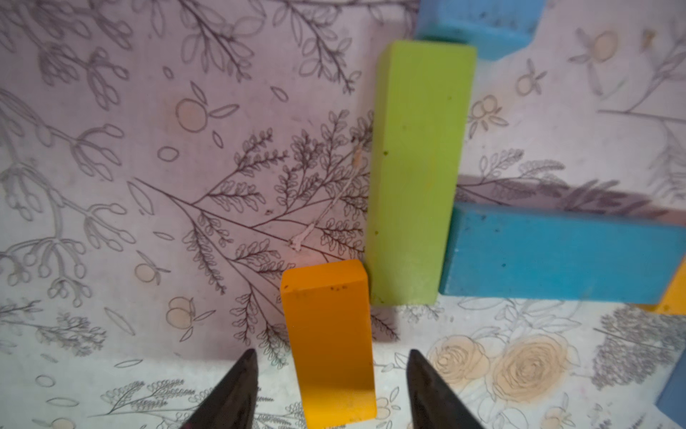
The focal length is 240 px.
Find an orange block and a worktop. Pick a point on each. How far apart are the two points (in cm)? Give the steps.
Orange block: pixel (331, 345), depth ≈ 7.9 cm
Worktop: pixel (111, 193), depth ≈ 7.5 cm
Gap in the image plane ≈ 8.3 cm
Depth gap = 7.9 - 7.5 = 0.4 cm
Straight-line distance = sqrt(gap in the image plane^2 + depth gap^2) = sqrt(8.3^2 + 0.4^2) = 8.3 cm
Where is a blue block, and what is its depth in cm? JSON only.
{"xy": [556, 256], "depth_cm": 8.2}
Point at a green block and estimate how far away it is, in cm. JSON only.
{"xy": [417, 170], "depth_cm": 7.1}
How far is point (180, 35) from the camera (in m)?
0.066
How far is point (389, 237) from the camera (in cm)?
7.6
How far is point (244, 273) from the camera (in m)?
0.087
